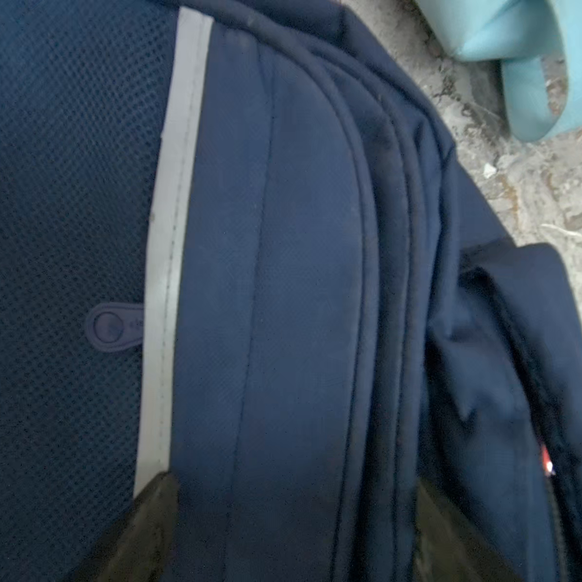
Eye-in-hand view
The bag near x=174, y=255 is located 2.7 inches from the end effector's fingertips.
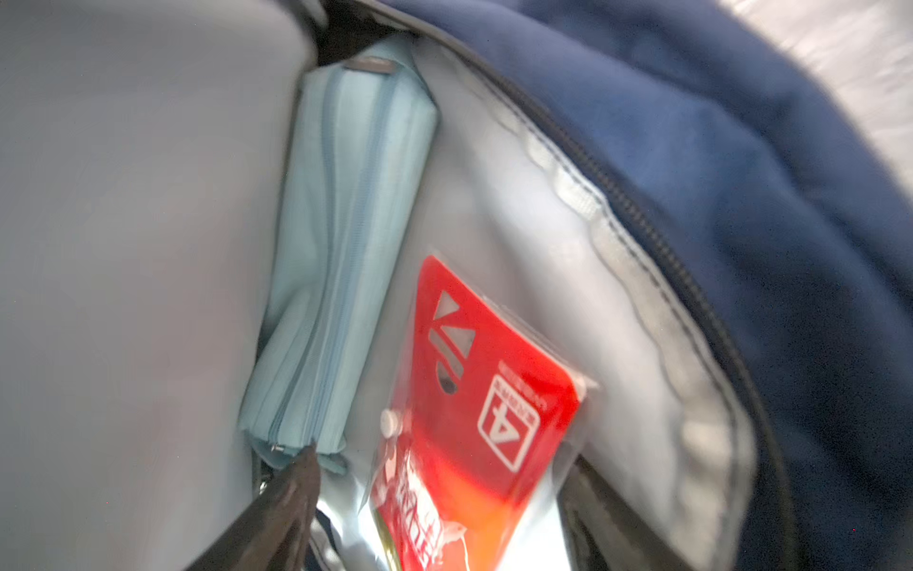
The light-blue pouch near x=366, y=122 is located 4.5 inches from the end effector's fingertips.
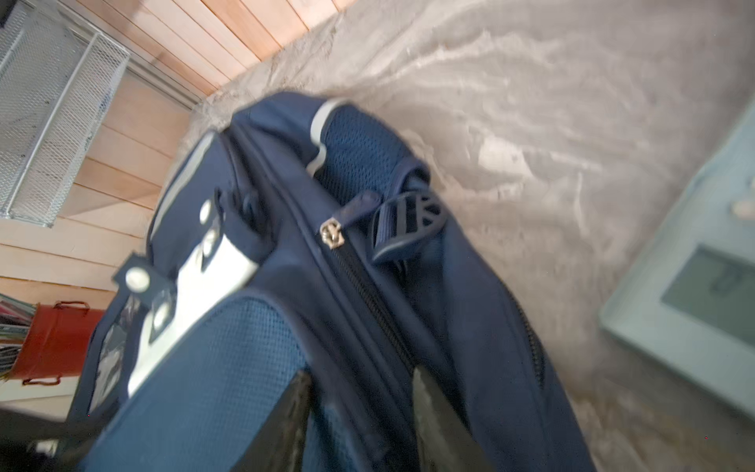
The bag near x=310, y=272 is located 1.7 inches from the end effector's fingertips.
